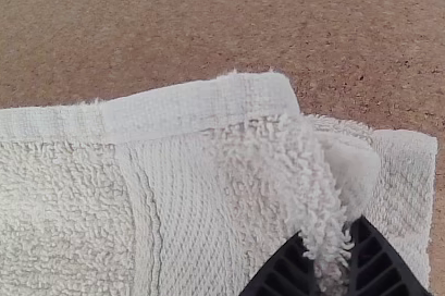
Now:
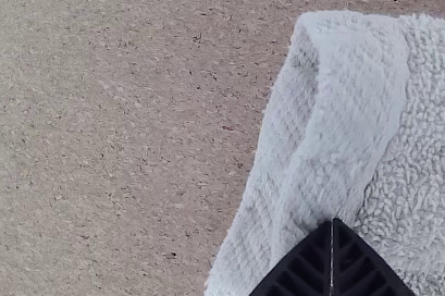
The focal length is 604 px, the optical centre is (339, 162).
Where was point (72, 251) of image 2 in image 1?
out of view
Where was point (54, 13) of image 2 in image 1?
out of view
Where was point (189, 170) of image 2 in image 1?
out of view
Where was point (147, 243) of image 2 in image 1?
out of view
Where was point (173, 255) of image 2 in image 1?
out of view
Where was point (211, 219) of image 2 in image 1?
out of view
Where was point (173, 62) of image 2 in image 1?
out of view
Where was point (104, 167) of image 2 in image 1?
out of view
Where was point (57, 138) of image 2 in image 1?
out of view
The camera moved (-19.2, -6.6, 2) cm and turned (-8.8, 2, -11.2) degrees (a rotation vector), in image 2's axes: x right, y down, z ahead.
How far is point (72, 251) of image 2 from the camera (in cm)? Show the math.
Same point in image 1: out of view, so can't triangulate
Depth by eye ≈ 15.7 cm
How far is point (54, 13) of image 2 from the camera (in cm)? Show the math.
Same point in image 1: out of view, so can't triangulate
Depth by eye ≈ 16.6 cm
